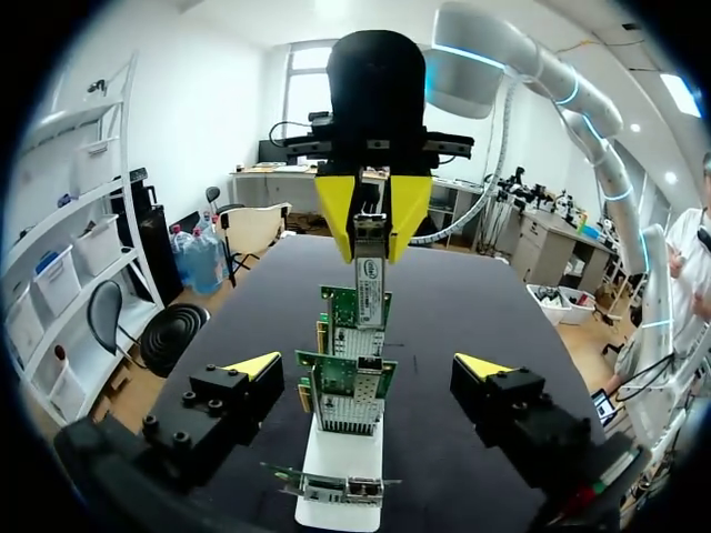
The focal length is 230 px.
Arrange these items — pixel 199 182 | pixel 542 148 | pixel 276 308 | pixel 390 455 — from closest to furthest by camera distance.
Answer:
pixel 390 455 → pixel 276 308 → pixel 199 182 → pixel 542 148

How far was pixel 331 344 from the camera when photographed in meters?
0.232

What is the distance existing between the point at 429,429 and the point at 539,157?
3.283 metres

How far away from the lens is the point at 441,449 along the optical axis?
200 millimetres

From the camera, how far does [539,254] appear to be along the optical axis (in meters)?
1.501

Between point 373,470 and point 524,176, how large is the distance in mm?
3223

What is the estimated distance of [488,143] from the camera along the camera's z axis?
233.1cm

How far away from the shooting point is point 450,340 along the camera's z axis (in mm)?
360

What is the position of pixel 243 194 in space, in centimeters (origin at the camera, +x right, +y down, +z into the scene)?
(-155.1, -97.2, 255.8)

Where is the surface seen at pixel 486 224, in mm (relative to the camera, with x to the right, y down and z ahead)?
(1420, -555, 2481)

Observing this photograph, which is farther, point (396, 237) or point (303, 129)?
point (303, 129)

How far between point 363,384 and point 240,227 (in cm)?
136.2

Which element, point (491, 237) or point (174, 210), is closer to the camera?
point (174, 210)

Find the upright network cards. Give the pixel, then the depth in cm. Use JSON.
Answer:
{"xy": [347, 389], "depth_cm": 15.7}

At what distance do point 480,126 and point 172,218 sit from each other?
3534 mm

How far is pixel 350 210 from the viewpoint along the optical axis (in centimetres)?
14.1

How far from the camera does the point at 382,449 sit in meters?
0.198

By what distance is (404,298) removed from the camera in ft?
1.479
